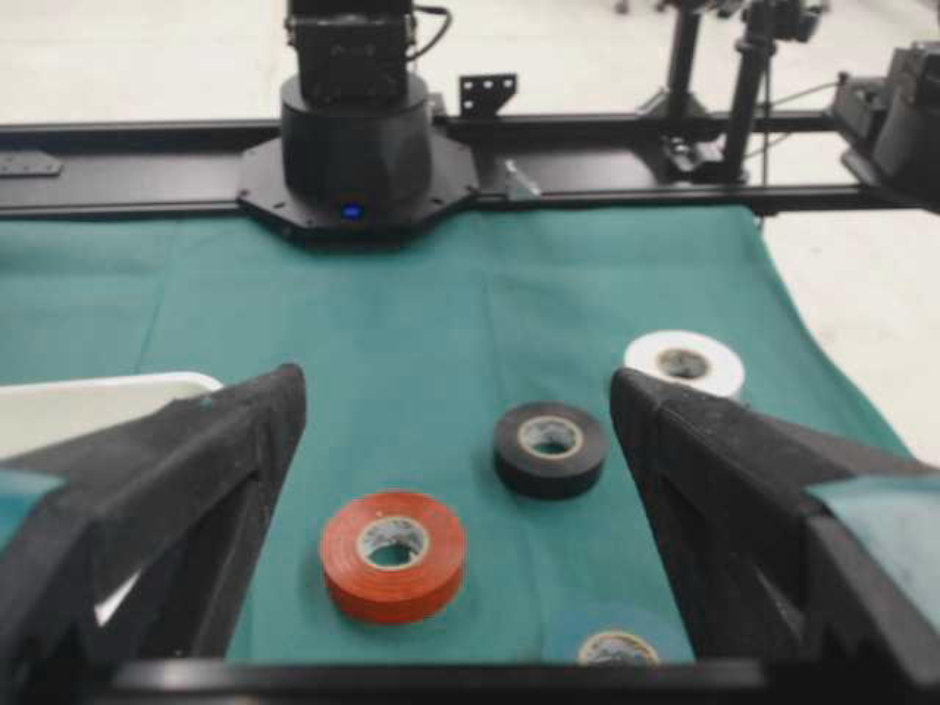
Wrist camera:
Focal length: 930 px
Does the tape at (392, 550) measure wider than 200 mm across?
No
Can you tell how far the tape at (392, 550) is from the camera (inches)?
Approximately 19.8 in
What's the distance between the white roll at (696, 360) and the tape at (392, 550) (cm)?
Approximately 24.9 cm
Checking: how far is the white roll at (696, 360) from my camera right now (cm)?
Approximately 62.2 cm
